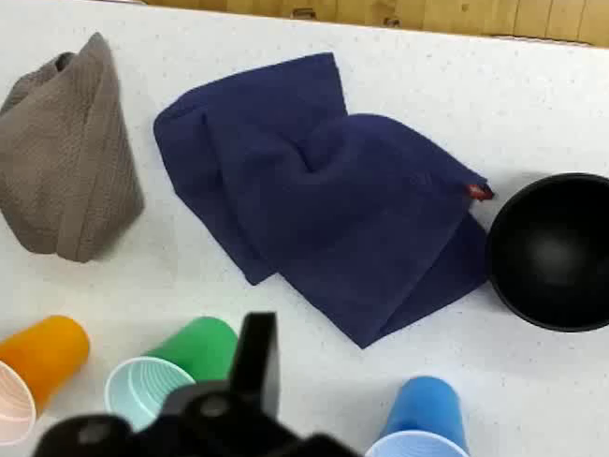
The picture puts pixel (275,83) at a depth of 56.6 cm.
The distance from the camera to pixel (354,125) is 55.2 cm.
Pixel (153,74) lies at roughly 59.6 cm from the camera.
